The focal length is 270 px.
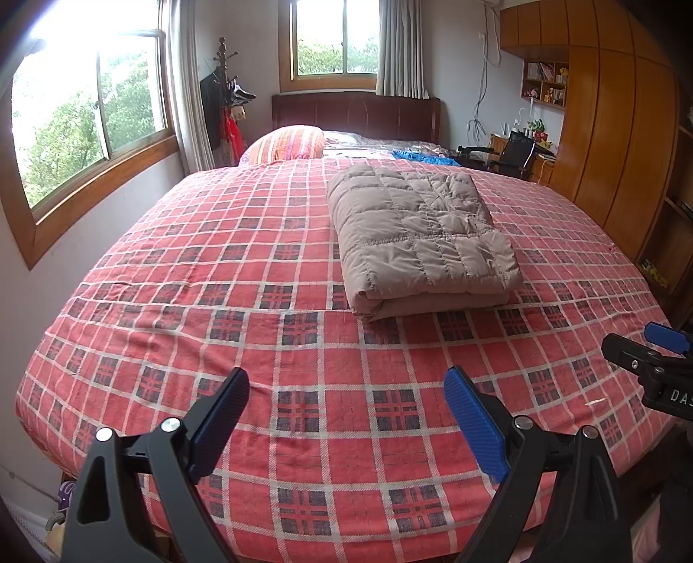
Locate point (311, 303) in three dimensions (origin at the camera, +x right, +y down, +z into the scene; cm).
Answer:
(-4.1, 1.2, 32.8)

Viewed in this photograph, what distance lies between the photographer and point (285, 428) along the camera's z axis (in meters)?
0.216

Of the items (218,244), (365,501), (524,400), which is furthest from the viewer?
(218,244)

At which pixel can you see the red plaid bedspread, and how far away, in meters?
(269, 328), 0.300 meters

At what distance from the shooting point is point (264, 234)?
450mm

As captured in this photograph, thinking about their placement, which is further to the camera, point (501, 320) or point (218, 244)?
point (218, 244)

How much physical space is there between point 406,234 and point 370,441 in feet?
0.716

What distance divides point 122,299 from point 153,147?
61.18 inches

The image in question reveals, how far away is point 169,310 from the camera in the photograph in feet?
1.031

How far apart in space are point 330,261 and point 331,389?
0.199m

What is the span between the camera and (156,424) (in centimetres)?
20.3

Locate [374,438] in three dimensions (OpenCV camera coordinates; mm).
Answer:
(27, 127, 209)

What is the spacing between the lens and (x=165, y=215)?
545 millimetres

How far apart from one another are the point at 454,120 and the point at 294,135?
1887 mm

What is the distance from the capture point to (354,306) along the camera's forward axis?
28.1 centimetres

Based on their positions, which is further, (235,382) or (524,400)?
(524,400)

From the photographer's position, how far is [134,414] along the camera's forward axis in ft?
0.671

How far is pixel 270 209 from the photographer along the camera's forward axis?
20.59 inches
